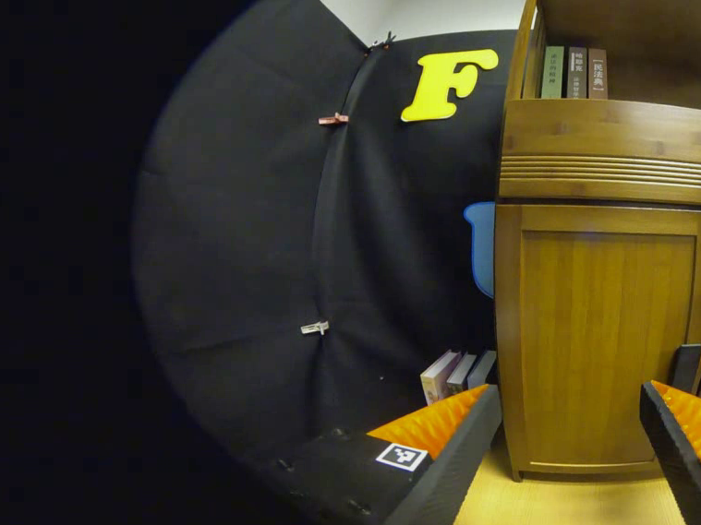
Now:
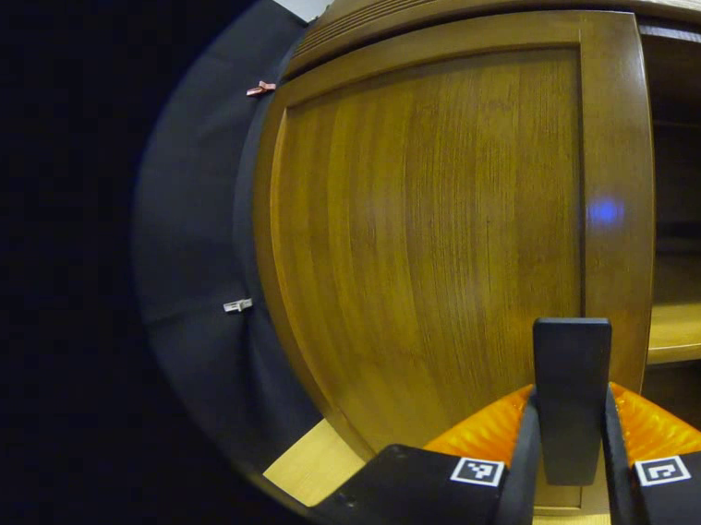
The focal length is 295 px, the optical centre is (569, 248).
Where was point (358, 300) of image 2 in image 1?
[583, 341]
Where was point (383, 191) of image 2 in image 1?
[609, 295]
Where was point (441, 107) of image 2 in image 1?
[639, 261]
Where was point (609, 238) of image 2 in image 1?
[696, 315]
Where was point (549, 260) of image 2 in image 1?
[675, 323]
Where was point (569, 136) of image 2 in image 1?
[688, 278]
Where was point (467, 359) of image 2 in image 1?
[634, 363]
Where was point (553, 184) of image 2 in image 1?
[680, 296]
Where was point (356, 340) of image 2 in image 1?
[573, 361]
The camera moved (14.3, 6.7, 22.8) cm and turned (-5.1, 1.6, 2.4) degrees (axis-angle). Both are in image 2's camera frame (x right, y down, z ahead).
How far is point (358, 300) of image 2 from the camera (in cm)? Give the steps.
Match in image 1: (583, 341)
Lens distortion: too large to triangulate
Estimated depth ~ 14.5 cm
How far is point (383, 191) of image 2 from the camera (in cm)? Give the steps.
Match in image 1: (609, 295)
Lens distortion: too large to triangulate
Estimated depth ~ 13.5 cm
